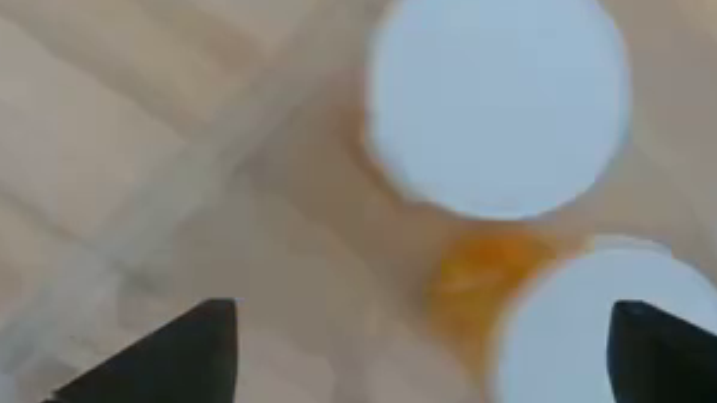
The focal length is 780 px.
The spot at <176, 41> — depth? 7.7 inches
Does the spot at <538, 53> appear closer to the camera than the spot at <49, 200> in this picture? Answer yes or no. Yes
Please estimate how far the spot at <106, 193> lies from the spot at <41, 358>. 1.8 inches
How far is the spot at <106, 193> from where the picture was taken? 7.7 inches
How far apart, point to point, are the spot at <49, 200> and the spot at <538, 53>? 5.0 inches
What's the depth of the spot at <166, 272> in this frame? 7.8 inches
Measure the straight-line distance from the spot at <176, 41> to the spot at <264, 394>. 3.7 inches
How much distance separates the camera from the spot at <41, 358>? 7.7 inches
